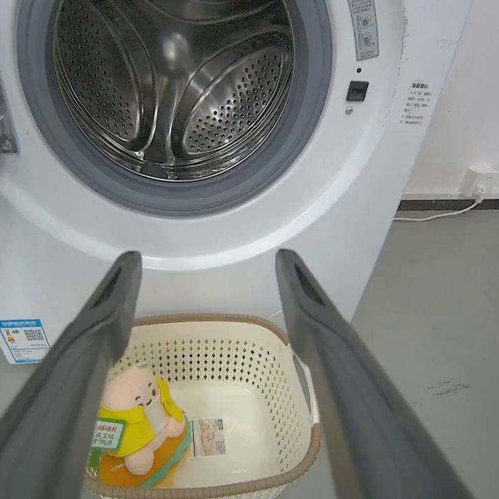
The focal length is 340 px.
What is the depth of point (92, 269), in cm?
47.5
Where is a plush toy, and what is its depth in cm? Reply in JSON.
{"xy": [138, 403], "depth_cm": 42.1}
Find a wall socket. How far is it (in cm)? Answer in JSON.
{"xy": [479, 175], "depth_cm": 103.2}
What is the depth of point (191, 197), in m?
0.458
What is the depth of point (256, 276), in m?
0.513
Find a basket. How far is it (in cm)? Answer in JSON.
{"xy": [221, 355], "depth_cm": 56.5}
